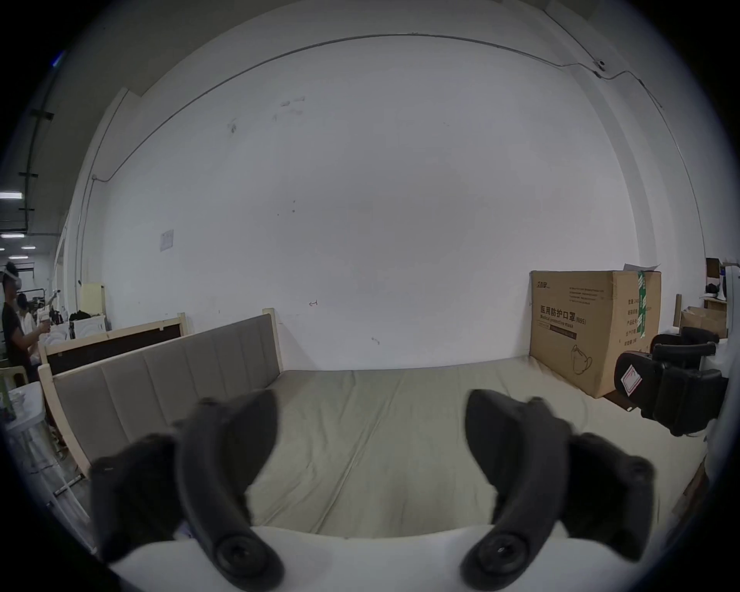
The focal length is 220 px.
> Estimate how far pixel (187, 202) lies from pixel (373, 414) in the physical scene. Report lengths in inches. Number only.
76.7
> Estimate the true distance between pixel (454, 398) and pixel (239, 338). Report lengths in inches. Number only.
37.5
> Tell me the distance between the camera and pixel (353, 415). Report lengths in inches. Number only.
28.7
> What's the camera's distance to pixel (312, 255)? Report lengths in inches. Number only.
46.1
> How far from the camera would you say pixel (187, 202) is? Report lengths in inches. Number only.
48.7
> Okay, pixel (373, 414) versus pixel (186, 237): which one's closer to the camera?
pixel (373, 414)
